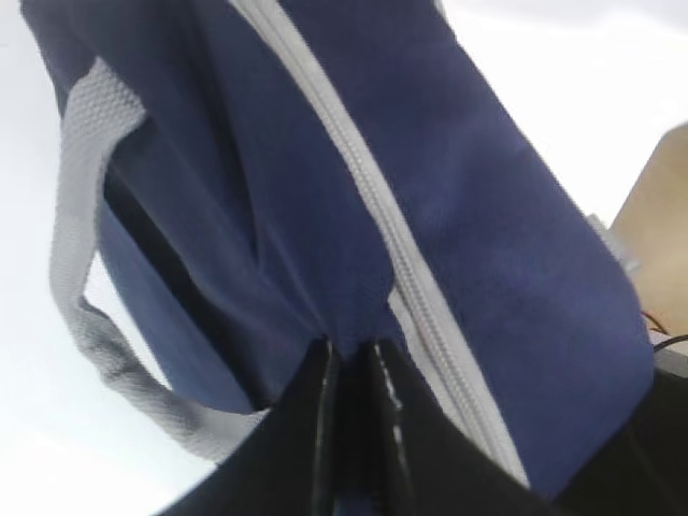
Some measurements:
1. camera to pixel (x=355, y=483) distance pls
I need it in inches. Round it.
4 in
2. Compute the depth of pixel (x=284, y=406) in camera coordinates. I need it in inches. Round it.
3 in
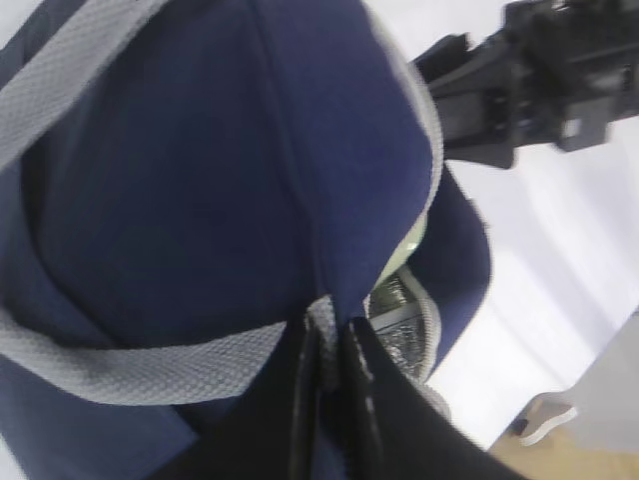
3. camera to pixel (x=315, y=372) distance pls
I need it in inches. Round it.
4 in
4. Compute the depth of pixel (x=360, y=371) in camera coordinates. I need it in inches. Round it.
3 in
